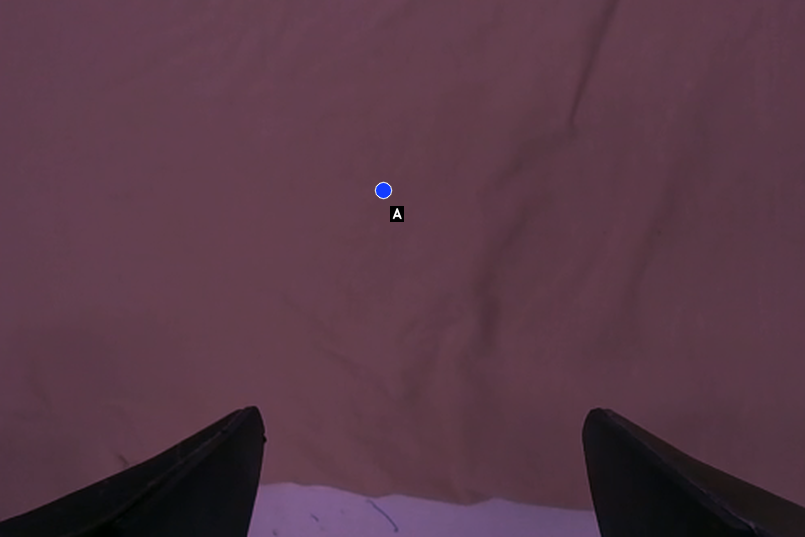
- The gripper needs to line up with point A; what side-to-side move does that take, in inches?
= left 0.9
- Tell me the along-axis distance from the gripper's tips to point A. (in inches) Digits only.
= 7.6
